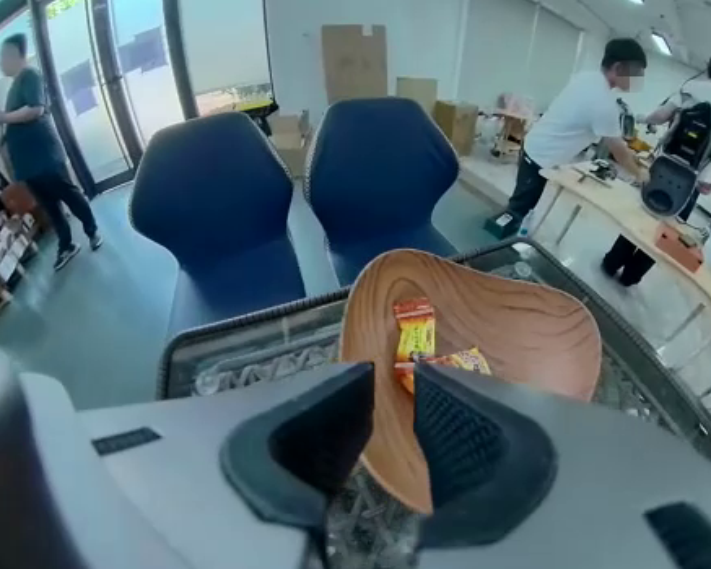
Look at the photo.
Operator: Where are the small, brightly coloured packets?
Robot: They are in the wavy-edged wooden bowl.
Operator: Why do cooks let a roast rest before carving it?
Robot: Resting helps the meat hold on to its juices when it is sliced.
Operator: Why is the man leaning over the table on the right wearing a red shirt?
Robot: His shirt is actually white, not red.
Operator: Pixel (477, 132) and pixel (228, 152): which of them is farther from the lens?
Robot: Pixel (477, 132), I'd say.
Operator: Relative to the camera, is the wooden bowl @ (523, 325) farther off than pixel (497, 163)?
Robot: No.
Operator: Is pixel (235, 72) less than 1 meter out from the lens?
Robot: No.
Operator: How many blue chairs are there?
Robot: Two blue chairs.
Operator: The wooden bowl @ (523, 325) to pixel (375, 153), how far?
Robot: roughly 0.53 meters
